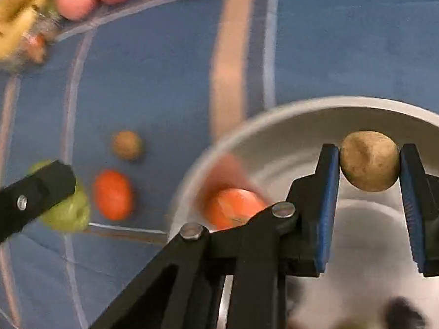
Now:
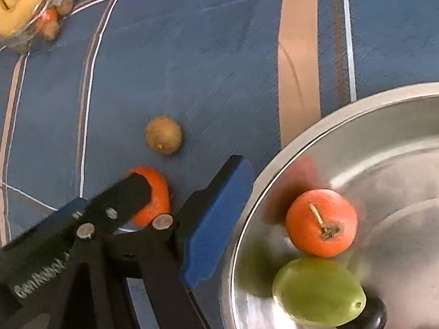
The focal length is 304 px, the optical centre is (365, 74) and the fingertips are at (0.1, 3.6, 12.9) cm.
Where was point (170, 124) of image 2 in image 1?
[133, 136]
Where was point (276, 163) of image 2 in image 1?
[196, 166]
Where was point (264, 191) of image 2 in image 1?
[187, 189]
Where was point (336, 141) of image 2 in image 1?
[246, 148]
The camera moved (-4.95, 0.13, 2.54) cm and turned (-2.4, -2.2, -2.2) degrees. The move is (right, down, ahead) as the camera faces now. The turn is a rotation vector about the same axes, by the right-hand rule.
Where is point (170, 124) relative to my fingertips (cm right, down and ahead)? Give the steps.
Match in image 1: (133, 136)
Lens distortion: too large to triangulate
Estimated depth ≈ 15.7 cm
Right of the camera ≈ -12.0 cm
Down from the camera ≈ 3.1 cm
Offset = (right, down, depth) - fingertips = (-12.0, 3.1, 15.7) - (0.1, 3.6, 12.9) = (-12.1, -0.5, 2.8) cm
Would closing now pinch that exact spot? no
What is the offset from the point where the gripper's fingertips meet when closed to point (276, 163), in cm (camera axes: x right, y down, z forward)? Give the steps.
Match in image 1: (196, 166)
Lens distortion: too large to triangulate
Estimated depth ≈ 13.6 cm
Right of the camera ≈ -4.2 cm
Down from the camera ≈ 4.2 cm
Offset = (right, down, depth) - fingertips = (-4.2, 4.2, 13.6) - (0.1, 3.6, 12.9) = (-4.3, 0.6, 0.7) cm
Would closing now pinch that exact spot? maybe
